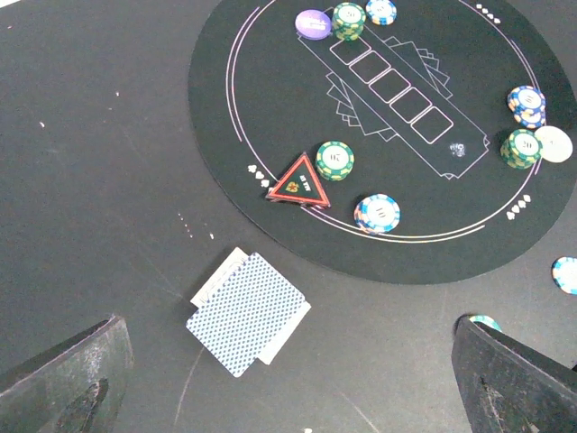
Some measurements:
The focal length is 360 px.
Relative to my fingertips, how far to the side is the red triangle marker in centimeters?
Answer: Right 0.6 cm.
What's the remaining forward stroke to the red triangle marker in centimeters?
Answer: 27.6 cm.
